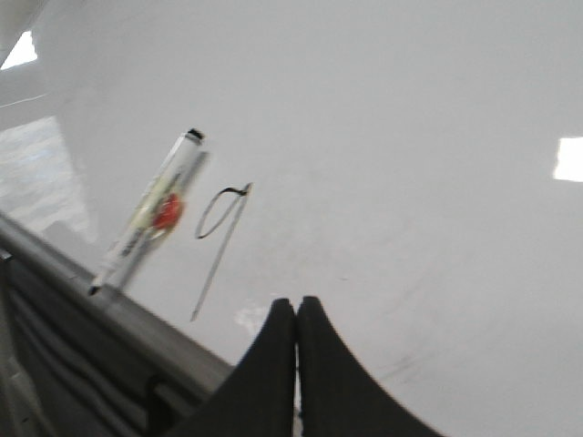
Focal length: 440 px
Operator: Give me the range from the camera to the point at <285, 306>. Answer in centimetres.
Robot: 10.4 centimetres
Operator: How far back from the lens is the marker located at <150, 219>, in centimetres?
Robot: 33.6 centimetres
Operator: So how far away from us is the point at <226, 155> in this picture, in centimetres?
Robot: 34.4 centimetres
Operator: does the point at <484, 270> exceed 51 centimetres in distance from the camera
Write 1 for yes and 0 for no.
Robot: 0
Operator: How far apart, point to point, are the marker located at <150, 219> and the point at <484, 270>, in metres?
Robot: 0.234 metres
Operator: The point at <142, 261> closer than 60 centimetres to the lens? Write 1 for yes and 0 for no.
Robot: 1
